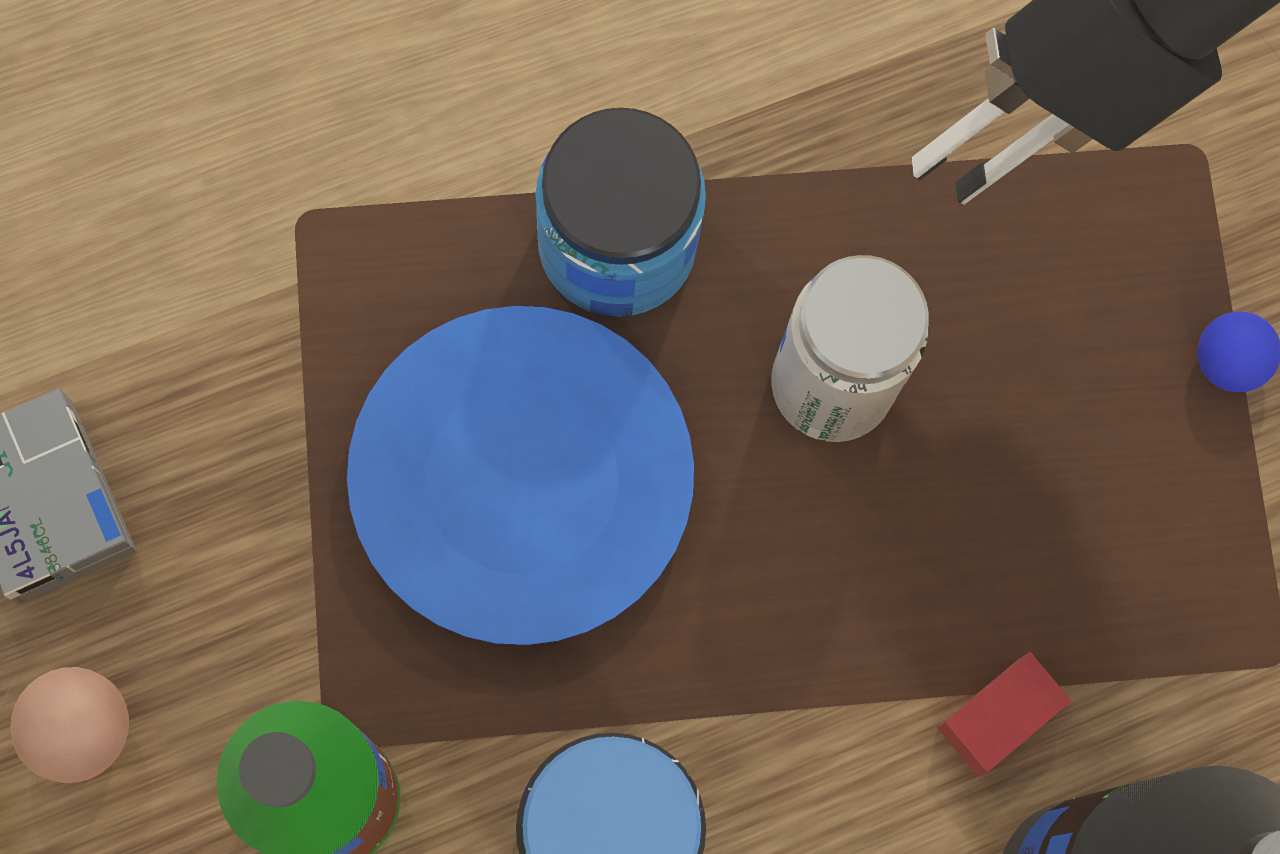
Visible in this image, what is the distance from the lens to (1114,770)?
1.069 metres

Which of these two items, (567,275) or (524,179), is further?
(524,179)

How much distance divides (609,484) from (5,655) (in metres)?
0.322

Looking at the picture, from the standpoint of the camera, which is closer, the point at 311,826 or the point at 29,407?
the point at 311,826

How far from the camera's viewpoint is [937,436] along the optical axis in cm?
110.7

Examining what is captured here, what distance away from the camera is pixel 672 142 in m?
1.037

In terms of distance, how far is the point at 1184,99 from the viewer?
0.951 meters

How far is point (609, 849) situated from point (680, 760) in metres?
0.158

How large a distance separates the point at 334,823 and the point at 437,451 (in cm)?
25.4

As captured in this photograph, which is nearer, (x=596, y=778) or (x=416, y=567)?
(x=596, y=778)

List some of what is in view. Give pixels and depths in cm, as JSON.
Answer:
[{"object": "block", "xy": [1004, 714], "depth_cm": 104.8}, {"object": "jar", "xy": [849, 348], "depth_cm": 98.2}]

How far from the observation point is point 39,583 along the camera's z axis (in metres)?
1.050

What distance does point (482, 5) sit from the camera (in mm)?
2054

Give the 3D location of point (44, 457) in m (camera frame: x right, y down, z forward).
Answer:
(-0.303, 0.016, 1.058)

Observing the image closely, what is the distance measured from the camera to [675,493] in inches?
42.40

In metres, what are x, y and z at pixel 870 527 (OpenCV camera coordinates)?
(0.121, 0.053, 1.094)

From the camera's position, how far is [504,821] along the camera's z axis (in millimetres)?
1053

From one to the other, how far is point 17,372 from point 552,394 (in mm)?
1007
